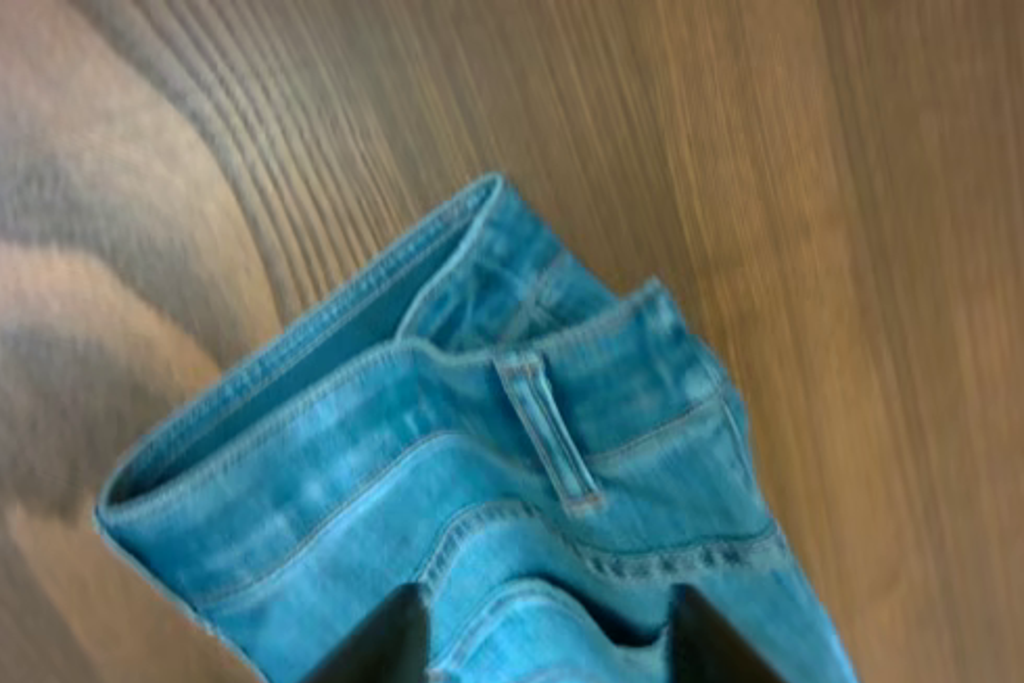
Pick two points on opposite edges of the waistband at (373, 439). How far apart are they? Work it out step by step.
True size ≈ 19.1 cm
Edges: (166, 583), (599, 284)
Size in pixels = √((599 - 166)² + (583 - 284)²) = 526 px
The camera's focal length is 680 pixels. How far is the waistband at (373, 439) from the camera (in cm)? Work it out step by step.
Distance from the camera = focal length · true size / size in pixels = 680 · 19.1 / 526 = 24.7 cm
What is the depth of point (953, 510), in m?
0.434
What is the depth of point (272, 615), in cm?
23.6
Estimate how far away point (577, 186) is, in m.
0.274
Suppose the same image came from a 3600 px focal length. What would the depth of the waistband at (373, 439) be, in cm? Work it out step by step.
Distance from the camera = focal length · true size / size in pixels = 3600 · 19.1 / 526 = 130.7 cm
